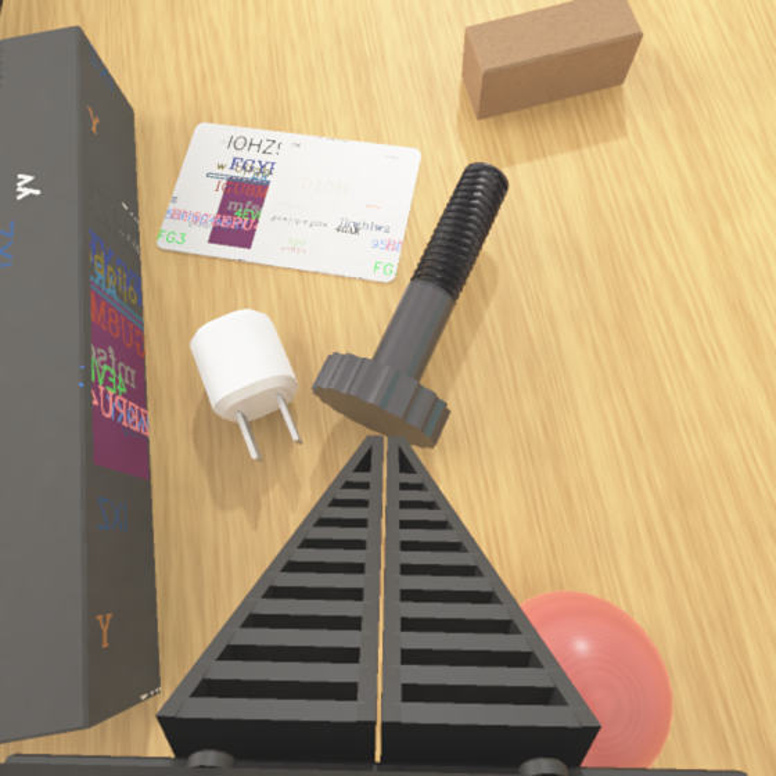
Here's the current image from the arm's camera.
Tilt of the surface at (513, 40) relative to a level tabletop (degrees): 0
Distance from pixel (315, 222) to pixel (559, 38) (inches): 4.0
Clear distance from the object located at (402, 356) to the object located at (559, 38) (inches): 1.4
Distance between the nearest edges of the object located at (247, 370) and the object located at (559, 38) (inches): 4.2
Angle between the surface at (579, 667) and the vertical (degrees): 67
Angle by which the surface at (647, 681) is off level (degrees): 36
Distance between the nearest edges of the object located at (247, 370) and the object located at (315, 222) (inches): 1.0
